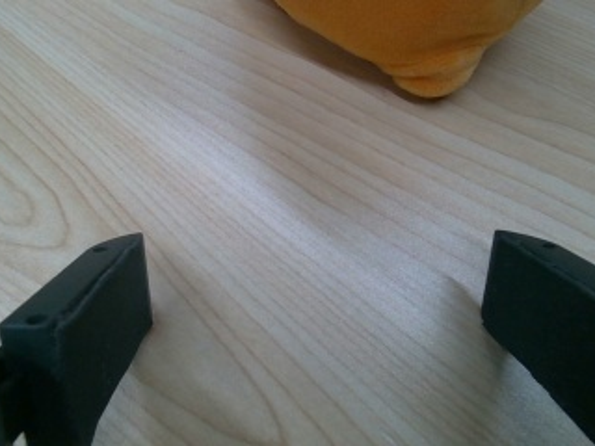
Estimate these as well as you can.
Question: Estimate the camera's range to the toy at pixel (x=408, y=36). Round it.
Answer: 11 cm

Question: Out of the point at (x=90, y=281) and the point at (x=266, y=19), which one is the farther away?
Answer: The point at (x=266, y=19)

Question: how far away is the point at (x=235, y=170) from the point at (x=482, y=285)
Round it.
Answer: 8 cm

